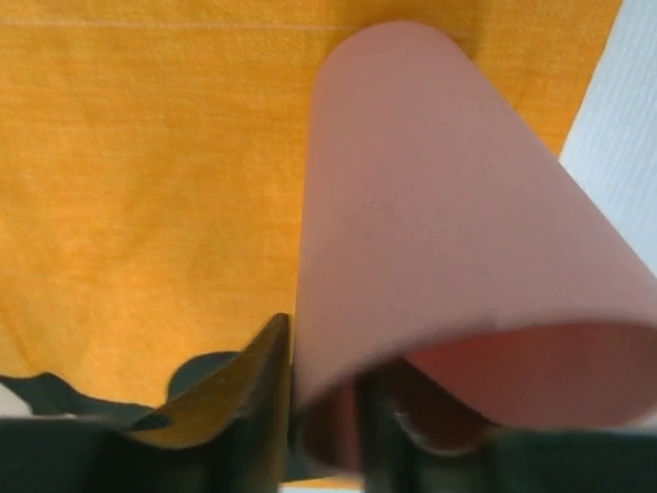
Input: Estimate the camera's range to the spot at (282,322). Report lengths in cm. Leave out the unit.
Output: 13.1
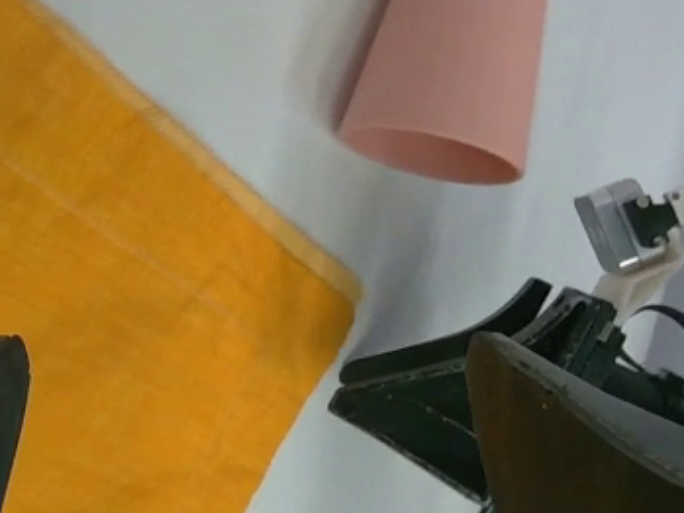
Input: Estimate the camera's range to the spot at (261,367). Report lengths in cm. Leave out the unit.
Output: 37.6
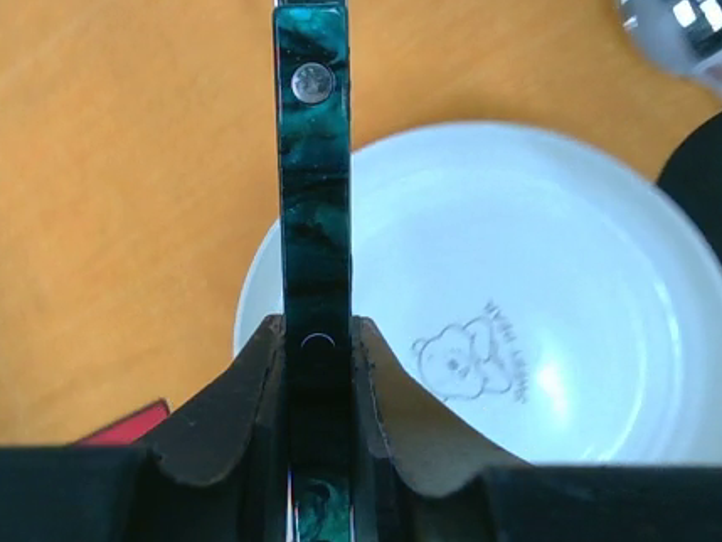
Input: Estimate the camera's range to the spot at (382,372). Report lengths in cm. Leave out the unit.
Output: 10.9
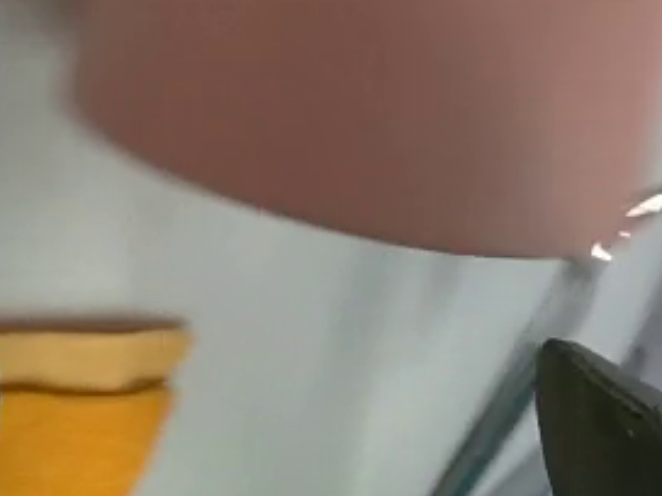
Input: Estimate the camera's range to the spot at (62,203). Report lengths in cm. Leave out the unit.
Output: 16.6
